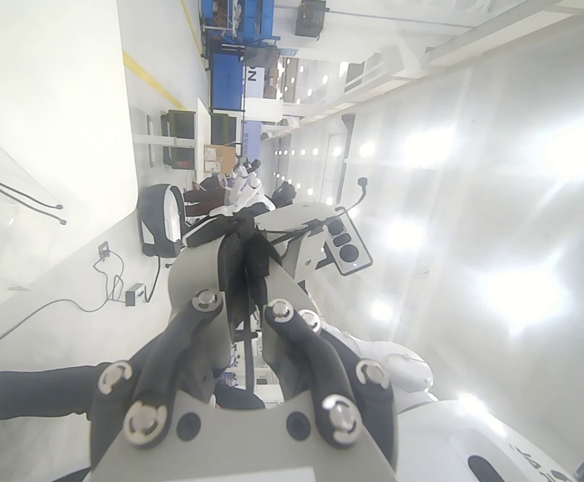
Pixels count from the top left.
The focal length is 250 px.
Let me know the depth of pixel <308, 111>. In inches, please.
Approximately 253.8 in.
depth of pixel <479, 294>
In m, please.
Somewhere near 3.937 m.
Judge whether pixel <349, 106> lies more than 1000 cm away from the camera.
no
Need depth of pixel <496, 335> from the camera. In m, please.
Roughly 3.720 m.
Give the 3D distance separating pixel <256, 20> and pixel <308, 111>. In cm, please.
Best guess: 219.5 cm.
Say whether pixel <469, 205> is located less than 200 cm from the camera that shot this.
no
